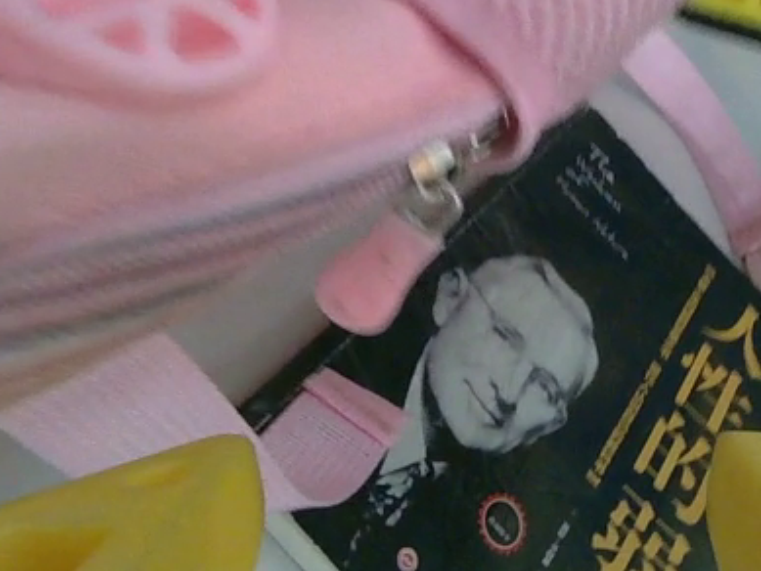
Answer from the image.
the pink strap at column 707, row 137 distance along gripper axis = 12 inches
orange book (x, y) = Not in this picture
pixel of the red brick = Can't see any red brick
